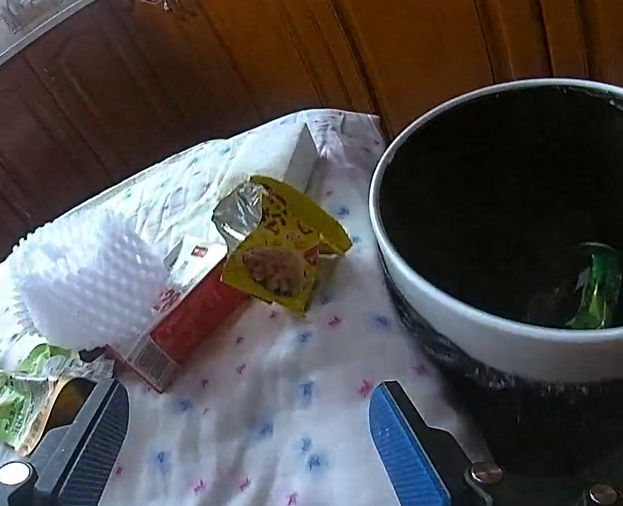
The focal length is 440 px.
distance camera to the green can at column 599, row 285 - 10 in
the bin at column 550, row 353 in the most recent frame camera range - 5 in
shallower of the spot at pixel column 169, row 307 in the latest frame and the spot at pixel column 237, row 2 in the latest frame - The spot at pixel column 169, row 307 in the latest frame
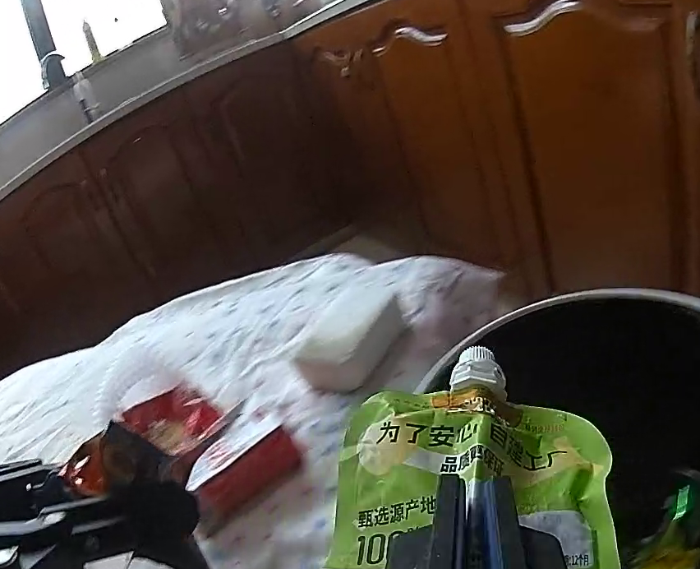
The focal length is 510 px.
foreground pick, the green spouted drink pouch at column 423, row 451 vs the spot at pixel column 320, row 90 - The green spouted drink pouch at column 423, row 451
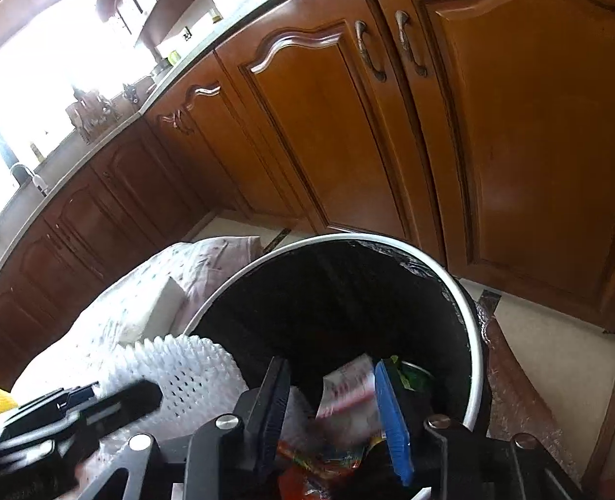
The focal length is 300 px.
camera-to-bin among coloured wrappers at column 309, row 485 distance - 5 in
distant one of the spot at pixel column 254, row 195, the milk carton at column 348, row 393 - The spot at pixel column 254, row 195
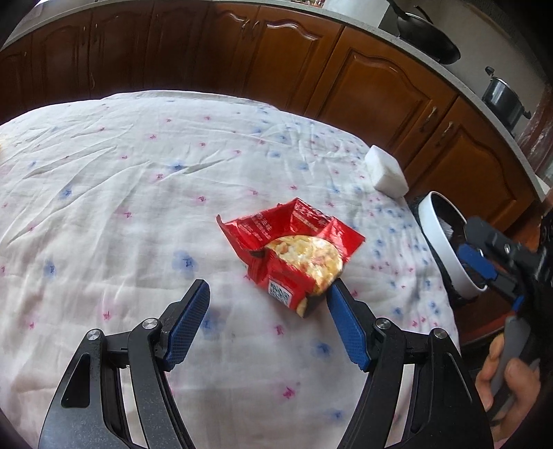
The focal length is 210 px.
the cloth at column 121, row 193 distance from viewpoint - 6 in
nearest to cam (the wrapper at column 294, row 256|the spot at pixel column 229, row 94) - The wrapper at column 294, row 256
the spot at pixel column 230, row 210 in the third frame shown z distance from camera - 54 in
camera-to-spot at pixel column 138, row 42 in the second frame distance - 65 in
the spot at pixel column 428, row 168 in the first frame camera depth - 10 in
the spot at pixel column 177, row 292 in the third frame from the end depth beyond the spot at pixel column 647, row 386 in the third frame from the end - 51 in
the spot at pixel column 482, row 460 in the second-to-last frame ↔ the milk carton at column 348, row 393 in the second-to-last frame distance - 6 in
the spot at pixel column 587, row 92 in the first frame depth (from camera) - 9 in
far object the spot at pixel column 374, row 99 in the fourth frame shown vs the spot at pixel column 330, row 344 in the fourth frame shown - The spot at pixel column 374, row 99 in the fourth frame shown
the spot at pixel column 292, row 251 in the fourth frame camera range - 4 in
